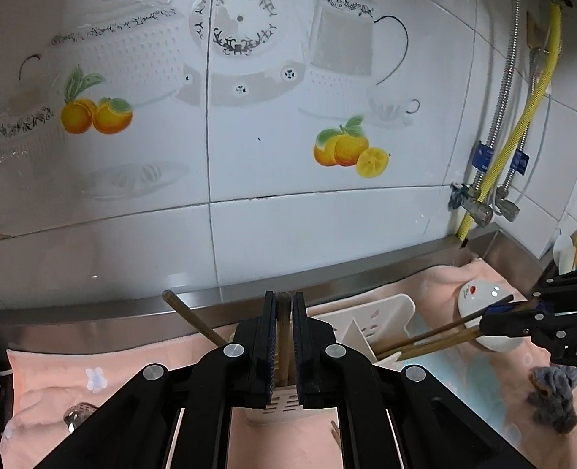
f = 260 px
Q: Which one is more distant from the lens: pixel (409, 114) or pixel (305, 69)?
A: pixel (409, 114)
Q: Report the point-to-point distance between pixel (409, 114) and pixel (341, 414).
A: 11.6 inches
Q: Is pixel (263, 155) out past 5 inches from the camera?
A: yes
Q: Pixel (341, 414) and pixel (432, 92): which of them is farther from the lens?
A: pixel (432, 92)
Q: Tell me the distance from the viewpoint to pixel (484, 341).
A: 13.5 inches
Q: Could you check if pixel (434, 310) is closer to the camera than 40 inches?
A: yes
